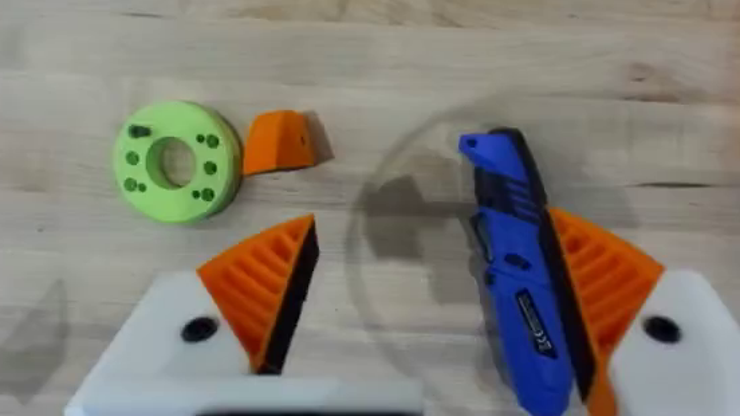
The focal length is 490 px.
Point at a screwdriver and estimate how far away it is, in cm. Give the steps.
Position in the image: (519, 274)
Endpoints: (482, 133), (564, 411)
Apparent size = √((564 - 482)² + (411 - 133)²) = 290 px
Physical size ≈ 19.7 cm
Depth = focal length · physical size / apparent size = 490 · 19.7 / 290 = 33.3 cm
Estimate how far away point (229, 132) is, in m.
0.36
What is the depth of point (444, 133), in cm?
35.9
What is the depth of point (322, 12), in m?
0.35
